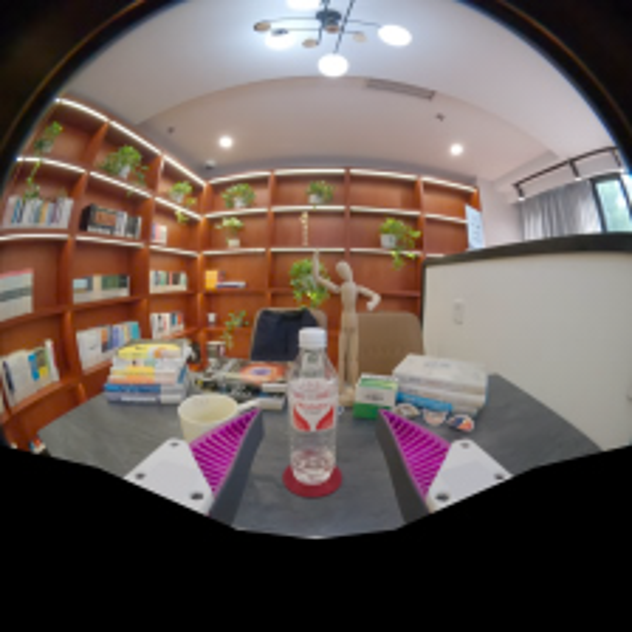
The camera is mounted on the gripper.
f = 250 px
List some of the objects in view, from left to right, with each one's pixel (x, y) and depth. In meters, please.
1. green potted plant: [179, 193]; 1.904 m
2. white mug: [201, 413]; 0.326 m
3. wooden bookshelf: [213, 249]; 2.448 m
4. green potted plant: [229, 224]; 2.333 m
5. green potted plant: [238, 320]; 2.538 m
6. green potted plant: [241, 196]; 2.272 m
7. red round coaster: [303, 489]; 0.282 m
8. green potted plant: [308, 292]; 2.361 m
9. clear plastic bottle: [311, 382]; 0.267 m
10. green potted plant: [320, 193]; 2.267 m
11. brown chair: [320, 317]; 1.205 m
12. wooden mannequin figure: [348, 354]; 0.578 m
13. green and white box: [373, 393]; 0.472 m
14. brown chair: [385, 339]; 1.187 m
15. green potted plant: [396, 235]; 2.230 m
16. book: [416, 371]; 0.546 m

